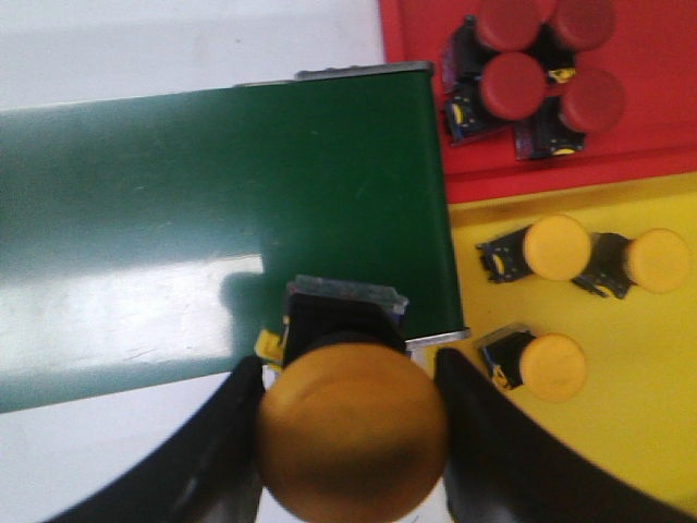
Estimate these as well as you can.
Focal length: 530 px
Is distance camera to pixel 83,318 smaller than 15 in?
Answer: yes
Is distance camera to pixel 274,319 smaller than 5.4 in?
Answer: no
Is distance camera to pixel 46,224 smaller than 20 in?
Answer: yes
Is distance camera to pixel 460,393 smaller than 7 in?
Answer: yes
